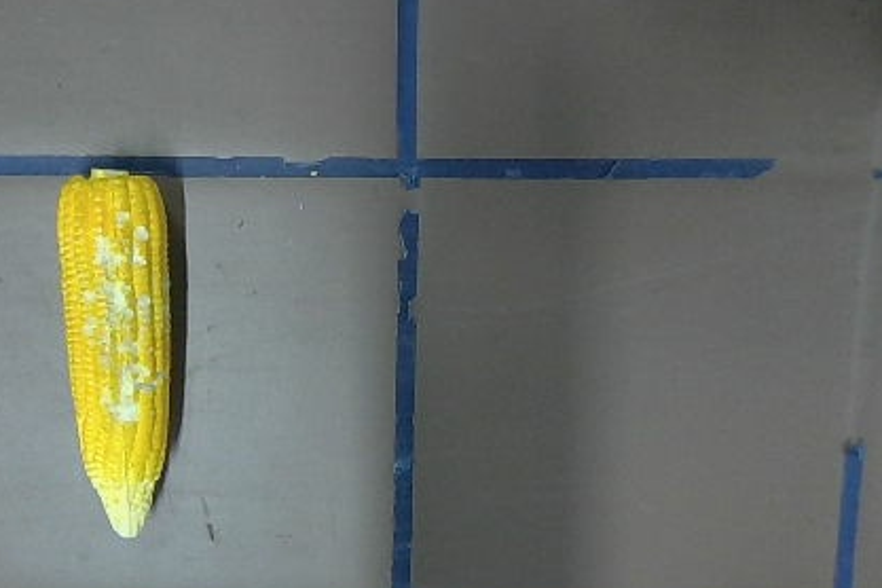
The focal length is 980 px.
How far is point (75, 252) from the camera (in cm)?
45.3
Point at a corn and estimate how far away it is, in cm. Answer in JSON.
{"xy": [111, 214], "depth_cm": 44.9}
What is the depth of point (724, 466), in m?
0.52
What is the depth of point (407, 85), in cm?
48.6
